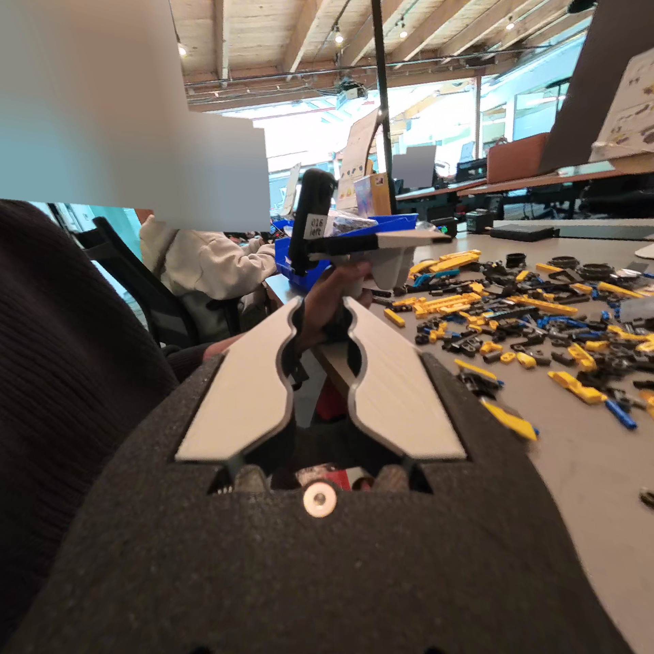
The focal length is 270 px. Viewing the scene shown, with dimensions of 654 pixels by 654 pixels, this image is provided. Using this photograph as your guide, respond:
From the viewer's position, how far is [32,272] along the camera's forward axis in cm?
19.7

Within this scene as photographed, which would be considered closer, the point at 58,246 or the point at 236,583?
the point at 236,583

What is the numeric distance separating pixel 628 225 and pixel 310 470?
797 millimetres

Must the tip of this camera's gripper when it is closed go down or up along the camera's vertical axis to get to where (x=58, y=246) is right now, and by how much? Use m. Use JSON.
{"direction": "up", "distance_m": 0.049}

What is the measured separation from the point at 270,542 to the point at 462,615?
0.099 feet

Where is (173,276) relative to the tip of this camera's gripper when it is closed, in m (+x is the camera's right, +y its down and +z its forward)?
(-0.491, -0.147, 0.725)

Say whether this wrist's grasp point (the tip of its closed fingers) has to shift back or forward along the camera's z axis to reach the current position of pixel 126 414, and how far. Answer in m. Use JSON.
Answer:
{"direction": "forward", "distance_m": 0.055}

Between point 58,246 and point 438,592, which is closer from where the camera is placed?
point 438,592

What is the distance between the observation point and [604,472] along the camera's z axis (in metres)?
0.155

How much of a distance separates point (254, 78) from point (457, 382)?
647.4 centimetres

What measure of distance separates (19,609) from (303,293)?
51.7cm

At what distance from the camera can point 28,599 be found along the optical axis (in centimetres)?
12.2

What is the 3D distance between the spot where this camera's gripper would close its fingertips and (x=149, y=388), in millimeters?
190

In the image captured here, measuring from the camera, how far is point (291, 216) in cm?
233.3

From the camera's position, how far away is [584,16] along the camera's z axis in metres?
4.742

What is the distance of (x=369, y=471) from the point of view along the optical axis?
0.255 ft

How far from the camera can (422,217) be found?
3.539 metres

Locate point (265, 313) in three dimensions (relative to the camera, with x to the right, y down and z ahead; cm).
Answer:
(-22.1, -5.0, 98.6)

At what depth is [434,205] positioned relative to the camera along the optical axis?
104.74 inches

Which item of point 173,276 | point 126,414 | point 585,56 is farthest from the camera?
point 173,276

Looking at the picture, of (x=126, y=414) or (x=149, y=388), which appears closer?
(x=126, y=414)

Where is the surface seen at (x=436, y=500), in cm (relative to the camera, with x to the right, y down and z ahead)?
(2.1, 3.4, 5.3)

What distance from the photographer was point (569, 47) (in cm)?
488.8

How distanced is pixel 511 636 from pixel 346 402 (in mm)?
263

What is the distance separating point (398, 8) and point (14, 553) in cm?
611.9

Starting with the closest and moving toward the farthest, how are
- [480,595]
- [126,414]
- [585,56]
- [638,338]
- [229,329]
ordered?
1. [480,595]
2. [126,414]
3. [638,338]
4. [585,56]
5. [229,329]

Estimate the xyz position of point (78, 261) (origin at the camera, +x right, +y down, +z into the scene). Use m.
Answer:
(-0.202, -0.053, 0.224)
